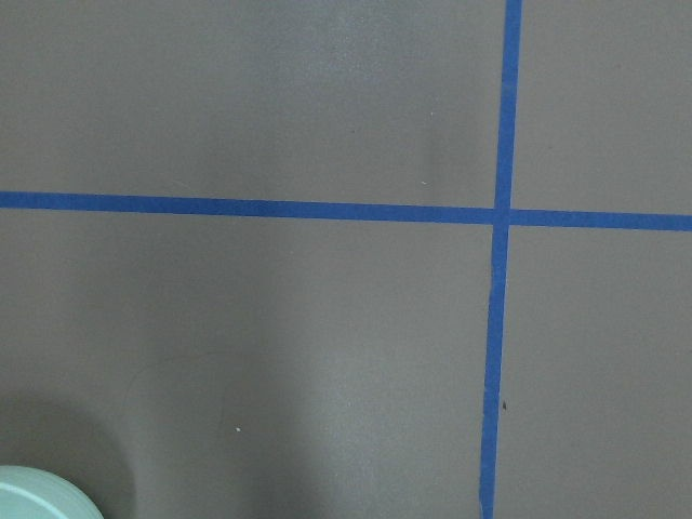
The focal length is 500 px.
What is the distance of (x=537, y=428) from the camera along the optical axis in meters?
0.32

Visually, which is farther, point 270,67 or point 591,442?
point 591,442

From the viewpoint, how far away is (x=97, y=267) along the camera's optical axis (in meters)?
0.31

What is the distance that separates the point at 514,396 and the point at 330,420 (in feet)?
0.39

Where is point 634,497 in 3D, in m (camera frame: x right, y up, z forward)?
(0.190, -0.159, 0.328)

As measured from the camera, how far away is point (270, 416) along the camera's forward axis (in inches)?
12.46

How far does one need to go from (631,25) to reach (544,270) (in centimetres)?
16.3

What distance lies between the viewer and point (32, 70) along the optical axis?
0.30m

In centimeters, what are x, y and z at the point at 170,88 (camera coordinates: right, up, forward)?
(-10.7, 10.3, 30.3)

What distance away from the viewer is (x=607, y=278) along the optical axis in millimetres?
319

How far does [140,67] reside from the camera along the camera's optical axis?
0.989ft

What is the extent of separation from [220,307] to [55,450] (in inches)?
5.41

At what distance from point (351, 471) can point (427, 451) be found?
0.05 metres

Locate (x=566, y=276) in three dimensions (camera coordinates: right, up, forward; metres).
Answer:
(0.140, -0.012, 0.318)

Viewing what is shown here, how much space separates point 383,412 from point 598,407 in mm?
140

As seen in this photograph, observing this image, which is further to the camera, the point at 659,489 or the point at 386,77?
the point at 659,489

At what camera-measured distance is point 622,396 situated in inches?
12.77

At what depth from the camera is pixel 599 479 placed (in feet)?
1.07

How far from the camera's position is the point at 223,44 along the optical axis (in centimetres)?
30.2

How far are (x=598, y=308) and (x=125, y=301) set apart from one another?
299 mm
